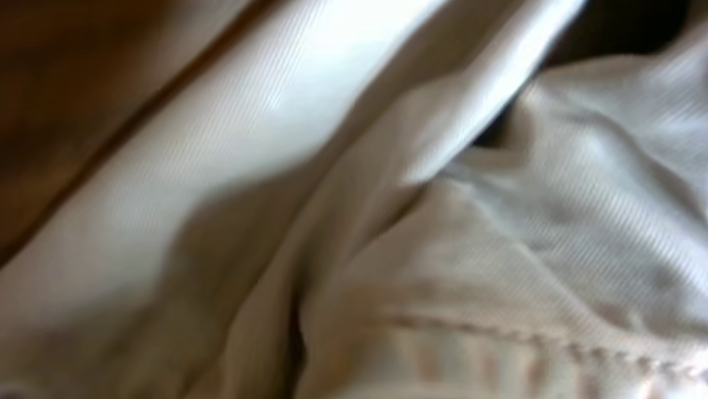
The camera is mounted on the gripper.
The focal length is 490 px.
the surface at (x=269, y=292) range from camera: 3.5 inches
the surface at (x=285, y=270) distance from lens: 3.5 inches
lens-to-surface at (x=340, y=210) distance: 3.5 inches
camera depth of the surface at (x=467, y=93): 3.4 inches
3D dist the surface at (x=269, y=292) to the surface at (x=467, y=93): 2.0 inches
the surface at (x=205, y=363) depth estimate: 3.6 inches
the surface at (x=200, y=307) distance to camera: 3.6 inches
